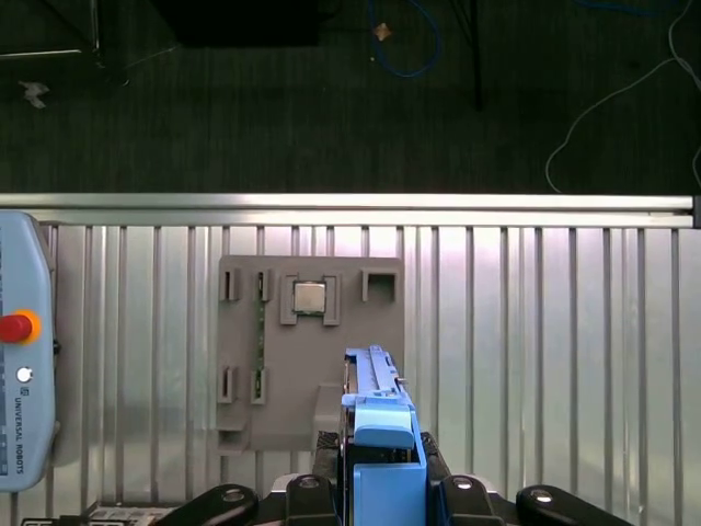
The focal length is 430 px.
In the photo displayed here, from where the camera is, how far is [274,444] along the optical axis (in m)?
0.480

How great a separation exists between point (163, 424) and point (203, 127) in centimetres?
106.4

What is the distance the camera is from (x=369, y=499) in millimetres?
121

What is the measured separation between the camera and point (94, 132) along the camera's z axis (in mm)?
1323

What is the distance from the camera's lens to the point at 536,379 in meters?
0.491

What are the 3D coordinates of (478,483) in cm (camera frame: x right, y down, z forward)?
(3.3, 5.5, 11.1)

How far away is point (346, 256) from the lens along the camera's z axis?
0.487m

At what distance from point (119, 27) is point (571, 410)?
1.573 metres

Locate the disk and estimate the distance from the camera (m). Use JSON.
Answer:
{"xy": [383, 434], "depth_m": 0.124}

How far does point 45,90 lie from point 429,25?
47.15 inches

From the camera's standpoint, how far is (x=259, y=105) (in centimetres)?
132.8

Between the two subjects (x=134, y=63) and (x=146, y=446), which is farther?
(x=134, y=63)

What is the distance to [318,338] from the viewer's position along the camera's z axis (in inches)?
18.96

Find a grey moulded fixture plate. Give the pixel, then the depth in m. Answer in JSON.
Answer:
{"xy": [312, 361], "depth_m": 0.481}

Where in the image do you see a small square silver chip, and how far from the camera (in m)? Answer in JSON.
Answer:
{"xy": [308, 299], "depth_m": 0.472}

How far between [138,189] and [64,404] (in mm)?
979

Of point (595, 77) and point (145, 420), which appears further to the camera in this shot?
point (595, 77)

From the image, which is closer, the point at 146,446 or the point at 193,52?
the point at 146,446

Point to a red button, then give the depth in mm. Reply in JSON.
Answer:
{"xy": [14, 328], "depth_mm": 429}

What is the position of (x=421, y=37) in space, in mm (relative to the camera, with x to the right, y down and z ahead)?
(218, -714, 1334)

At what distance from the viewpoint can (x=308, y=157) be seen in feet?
4.343
